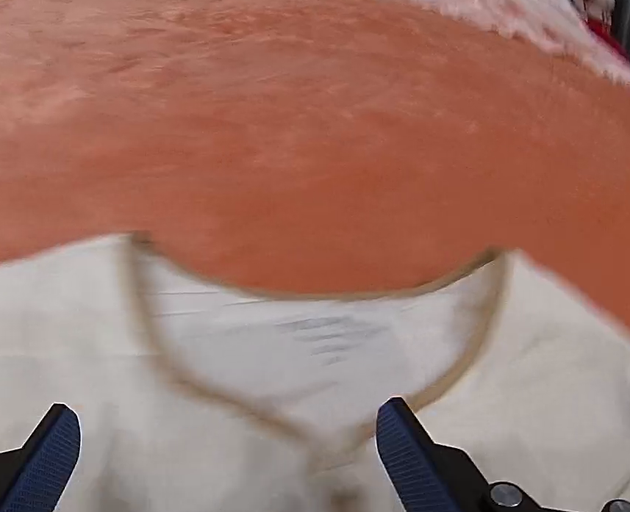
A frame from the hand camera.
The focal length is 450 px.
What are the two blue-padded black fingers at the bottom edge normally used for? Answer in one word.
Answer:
Gripping
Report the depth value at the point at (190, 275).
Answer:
20.2 centimetres
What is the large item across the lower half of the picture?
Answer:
It is a white garment with tan trim around its neckline.
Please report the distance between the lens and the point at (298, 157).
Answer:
29.8 centimetres
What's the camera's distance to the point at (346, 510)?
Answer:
12.4 centimetres
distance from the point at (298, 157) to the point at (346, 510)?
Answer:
22.7 centimetres
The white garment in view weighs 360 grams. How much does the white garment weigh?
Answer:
360 grams
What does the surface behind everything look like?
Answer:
It is a plain reddish-orange surface with a soft, slightly mottled look.
